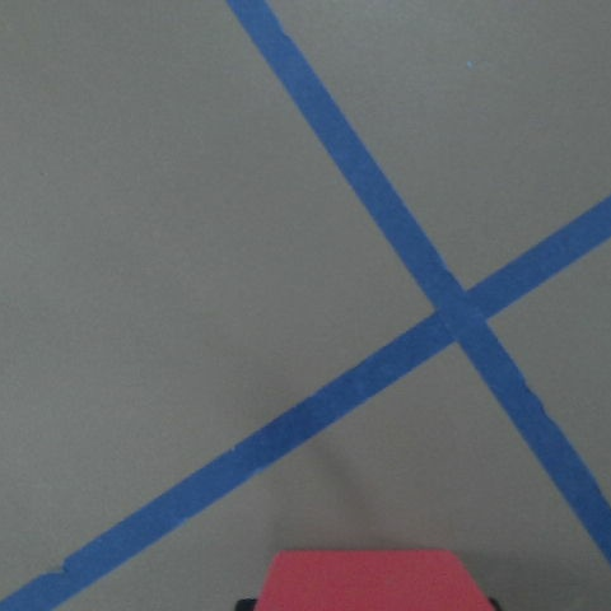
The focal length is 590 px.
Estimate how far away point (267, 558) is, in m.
0.17
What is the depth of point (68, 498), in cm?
17.1
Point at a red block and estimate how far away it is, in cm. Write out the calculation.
Location: (421, 579)
Endpoints: (266, 580), (472, 580)
Size in pixels = 472 - 266 = 206 px
Physical size ≈ 5.1 cm
Depth = focal length * physical size / size in pixels = 590 * 5.1 / 206 = 14.6 cm
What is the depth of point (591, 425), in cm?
16.8
